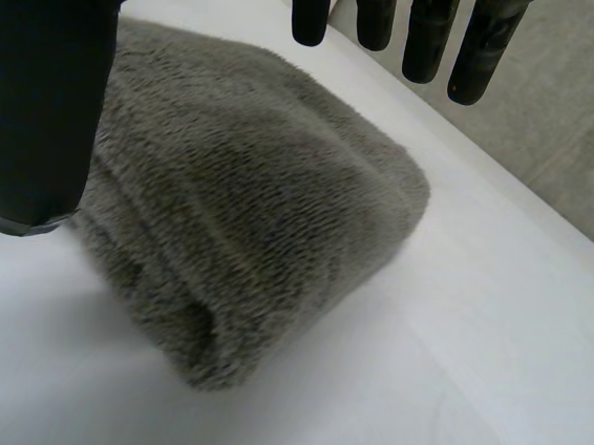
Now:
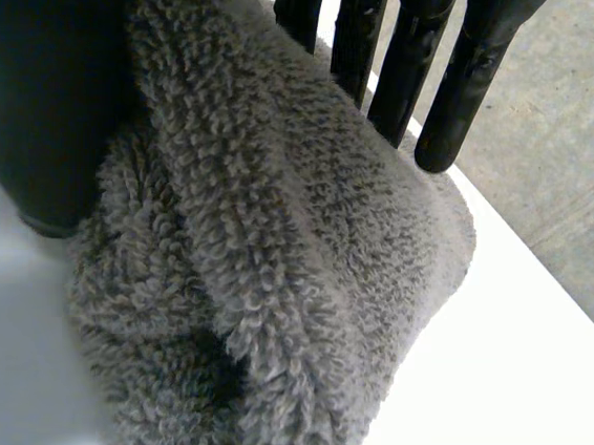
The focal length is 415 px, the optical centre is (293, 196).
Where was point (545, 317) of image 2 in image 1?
[530, 240]
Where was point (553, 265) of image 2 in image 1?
[550, 196]
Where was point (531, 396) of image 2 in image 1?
[503, 294]
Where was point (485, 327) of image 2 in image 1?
[466, 252]
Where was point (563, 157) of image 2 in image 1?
[544, 100]
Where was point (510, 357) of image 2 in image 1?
[487, 270]
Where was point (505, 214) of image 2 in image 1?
[501, 159]
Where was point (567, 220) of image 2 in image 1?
[556, 155]
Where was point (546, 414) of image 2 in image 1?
[515, 304]
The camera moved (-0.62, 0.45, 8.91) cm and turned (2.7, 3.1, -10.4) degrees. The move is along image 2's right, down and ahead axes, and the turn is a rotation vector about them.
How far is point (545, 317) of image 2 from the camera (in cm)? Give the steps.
In image 1: (530, 240)
Lens distortion: small
Without the rotation = (530, 240) rotated by (-2.7, -3.1, 10.4) degrees = (490, 298)
Disparity in x = 490 - 545 = -55 px
Pixels from centre = 490 - 293 = 197 px
Depth = (focal length × move right - pixels from centre × move ahead) / disparity = (415 × (-0.62) - 197 × 8.91) / (-55) = (-257.3 - 1755.27) / (-55) = -2012.57 / (-55) = 36.6 cm
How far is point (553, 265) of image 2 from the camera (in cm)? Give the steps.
In image 1: (550, 196)
Lens distortion: small
Without the rotation = (550, 196) rotated by (-2.7, -3.1, 10.4) degrees = (515, 258)
Disparity in x = 515 - 553 = -38 px
Pixels from centre = 515 - 293 = 222 px
Depth = (focal length × move right - pixels from centre × move ahead) / disparity = (415 × (-0.62) - 222 × 8.91) / (-38) = (-257.3 - 1978.02) / (-38) = -2235.32 / (-38) = 58.8 cm
